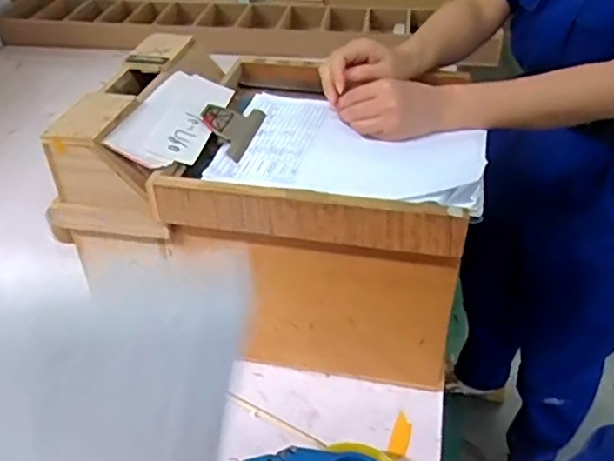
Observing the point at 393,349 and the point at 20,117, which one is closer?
the point at 393,349

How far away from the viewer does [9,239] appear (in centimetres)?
104.2

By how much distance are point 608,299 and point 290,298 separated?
26.16 inches

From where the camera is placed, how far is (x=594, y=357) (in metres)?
1.197

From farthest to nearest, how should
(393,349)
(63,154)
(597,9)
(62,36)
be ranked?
(62,36) → (597,9) → (393,349) → (63,154)

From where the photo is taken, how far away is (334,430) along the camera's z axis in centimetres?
71.8

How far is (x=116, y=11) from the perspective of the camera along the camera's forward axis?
1.671 m

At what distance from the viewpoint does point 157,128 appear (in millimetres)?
680

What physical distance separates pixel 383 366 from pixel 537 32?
55.2cm

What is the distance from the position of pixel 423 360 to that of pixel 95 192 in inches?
16.80

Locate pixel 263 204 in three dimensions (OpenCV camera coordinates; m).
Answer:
(-0.045, -0.026, 0.618)

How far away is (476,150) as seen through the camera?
67.5cm

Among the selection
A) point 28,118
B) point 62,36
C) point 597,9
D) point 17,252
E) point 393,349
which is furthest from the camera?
point 62,36

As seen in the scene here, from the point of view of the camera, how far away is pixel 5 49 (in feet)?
5.224

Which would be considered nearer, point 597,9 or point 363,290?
point 363,290

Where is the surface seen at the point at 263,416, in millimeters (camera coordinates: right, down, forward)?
(-53, 224, 734)

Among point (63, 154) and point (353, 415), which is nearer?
point (63, 154)

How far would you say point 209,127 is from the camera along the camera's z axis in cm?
70.3

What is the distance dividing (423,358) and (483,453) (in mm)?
972

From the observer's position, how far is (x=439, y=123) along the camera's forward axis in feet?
2.429

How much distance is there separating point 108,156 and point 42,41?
1.124m

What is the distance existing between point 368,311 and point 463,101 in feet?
0.910

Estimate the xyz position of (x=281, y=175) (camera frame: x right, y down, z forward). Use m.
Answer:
(-0.028, -0.060, 0.655)
